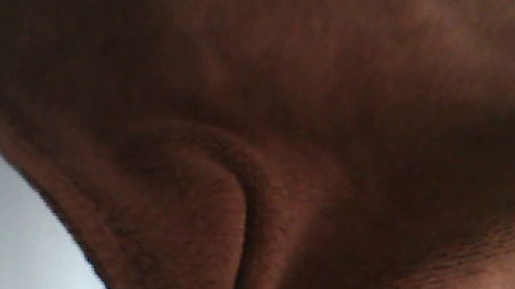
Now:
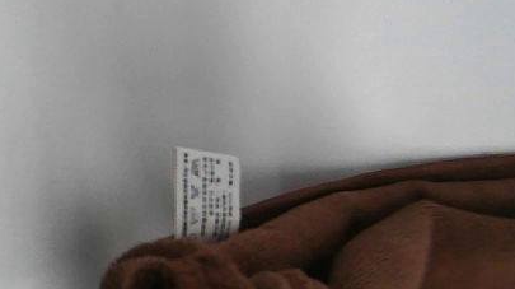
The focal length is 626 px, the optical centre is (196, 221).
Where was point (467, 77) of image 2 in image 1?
out of view
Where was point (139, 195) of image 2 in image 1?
out of view
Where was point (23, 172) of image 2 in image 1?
out of view
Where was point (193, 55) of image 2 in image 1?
out of view
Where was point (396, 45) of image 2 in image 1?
out of view
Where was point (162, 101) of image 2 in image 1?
out of view
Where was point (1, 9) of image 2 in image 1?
out of view
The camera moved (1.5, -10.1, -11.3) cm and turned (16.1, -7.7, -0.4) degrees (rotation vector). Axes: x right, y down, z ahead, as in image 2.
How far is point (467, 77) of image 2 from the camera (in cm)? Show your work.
In image 1: out of view, so can't triangulate
Estimated depth ~ 30.8 cm
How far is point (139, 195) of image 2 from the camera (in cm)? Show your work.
In image 1: out of view, so can't triangulate
Estimated depth ~ 28.2 cm
